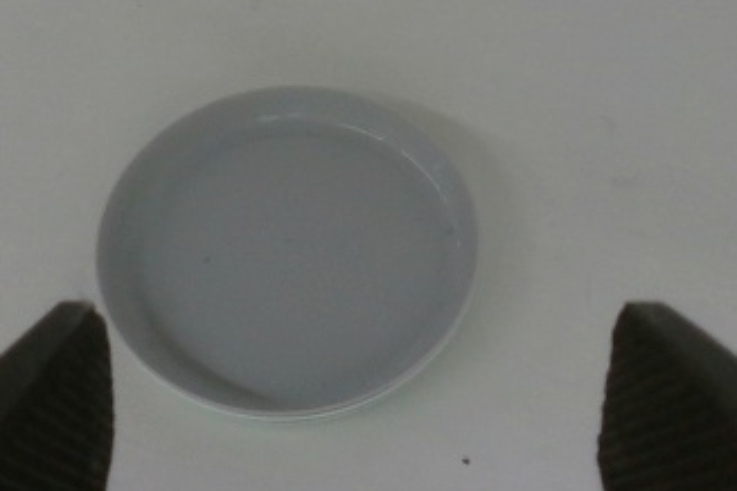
narrower than 10 centimeters, the grey bowl? Yes or no?
no

